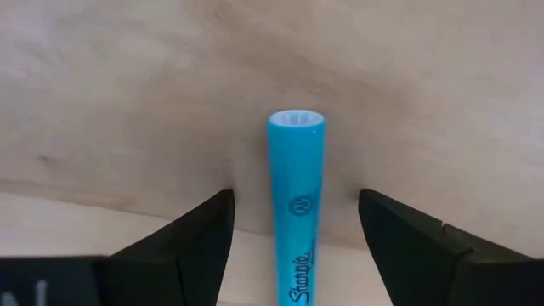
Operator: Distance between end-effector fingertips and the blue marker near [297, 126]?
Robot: 0.037 m.
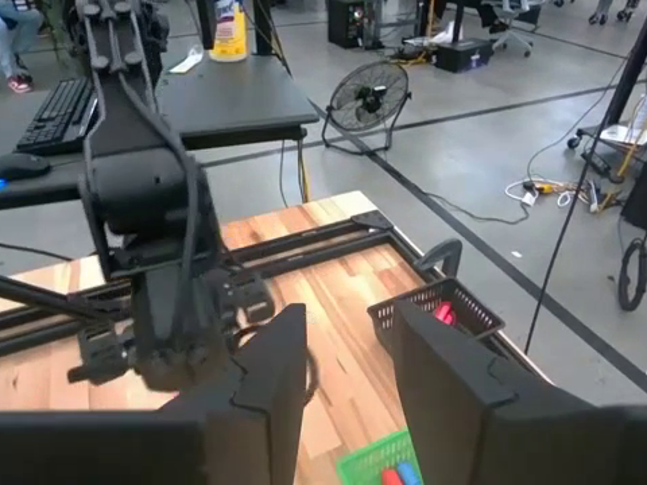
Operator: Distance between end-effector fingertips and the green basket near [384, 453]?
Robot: 0.417 m.
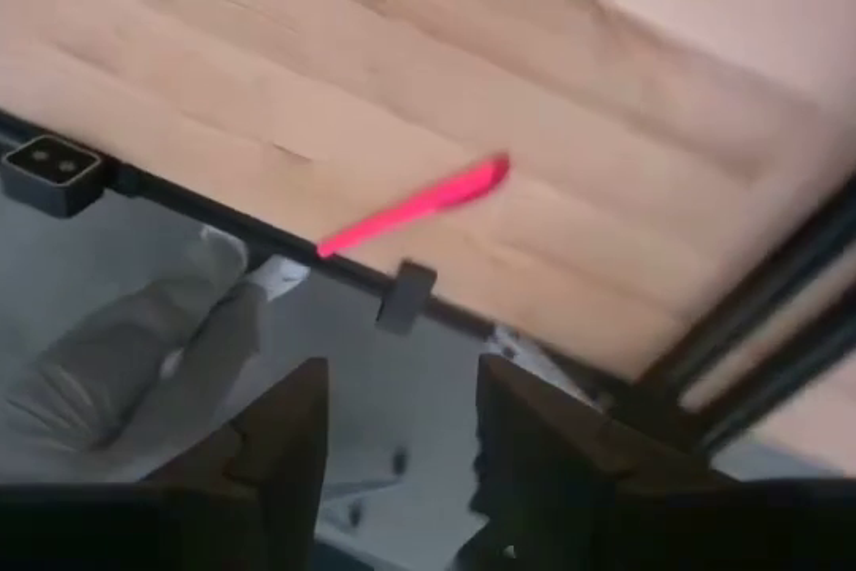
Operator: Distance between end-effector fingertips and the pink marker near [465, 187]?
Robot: 0.227 m.
